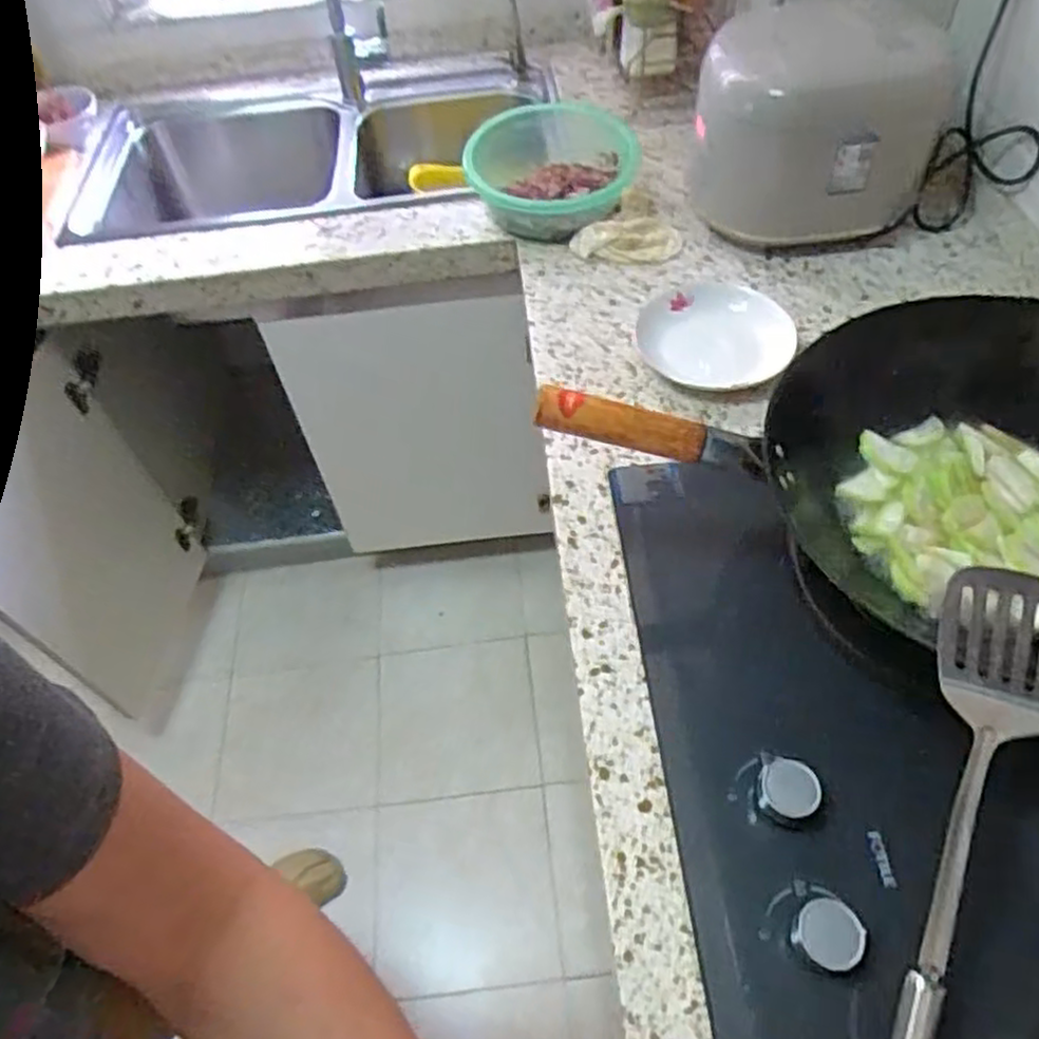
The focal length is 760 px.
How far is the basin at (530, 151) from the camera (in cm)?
101.2
